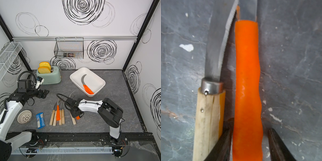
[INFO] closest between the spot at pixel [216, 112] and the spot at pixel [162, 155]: The spot at pixel [216, 112].
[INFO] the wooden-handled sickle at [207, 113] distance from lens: 7.3 centimetres.
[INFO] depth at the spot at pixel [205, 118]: 7.4 centimetres.
